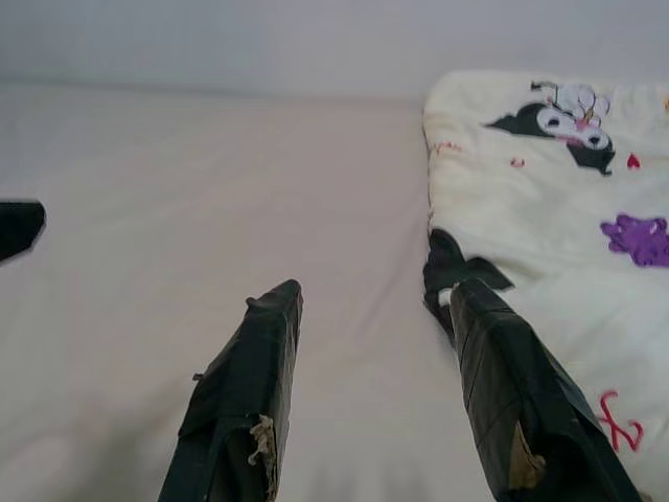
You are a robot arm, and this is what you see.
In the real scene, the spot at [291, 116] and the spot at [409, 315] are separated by 0.543m, point to point.
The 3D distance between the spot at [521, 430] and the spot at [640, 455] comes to 0.339m.
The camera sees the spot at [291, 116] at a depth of 0.861m.
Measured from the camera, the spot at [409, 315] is 0.475m away.
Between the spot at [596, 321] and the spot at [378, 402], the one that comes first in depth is the spot at [596, 321].
